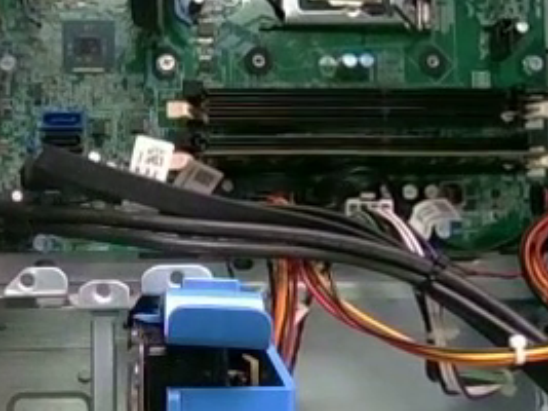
The camera is separated from the spot at (308,29) by 35.6 centimeters.
Along the camera's viewing axis, the spot at (243,3) is 35.3 centimeters out.
In terms of distance to the camera, between the spot at (407,241) and the spot at (510,272) the larger belongs to the spot at (510,272).
The spot at (520,247) appears at a camera distance of 33.2 centimeters.
The spot at (415,208) sits 34.1 centimeters from the camera.
The distance of the spot at (415,208) from the spot at (510,272) is about 5.1 centimeters.
